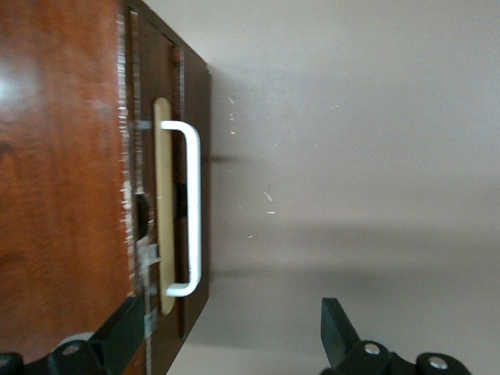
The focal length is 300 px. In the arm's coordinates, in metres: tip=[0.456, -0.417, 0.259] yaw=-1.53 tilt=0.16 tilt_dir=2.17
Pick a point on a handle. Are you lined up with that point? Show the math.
Handle: at (180, 289)
Spot straight below the gripper: (270, 202)
Gap right in the image ≈ -0.075 m
Gap up in the image ≈ -0.051 m
Image right, in the arm's axes = (cos(yaw), sin(yaw)) = (cos(-1.53), sin(-1.53)) = (0.041, -0.999)
Image up, in the arm's axes = (-sin(yaw), cos(yaw)) = (0.999, 0.041)
Move = gap right × image right + gap up × image up = -0.075 × (0.041, -0.999) + (-0.051) × (0.999, 0.041) = (-0.054, 0.073) m
Target = tip + move = (0.456, -0.417) + (-0.054, 0.073) = (0.402, -0.344) m
Distance to move = √((-0.054)² + 0.073²) = 0.091 m
Lined up (within 0.02 m)? 0.091 ≥ 0.02, so no
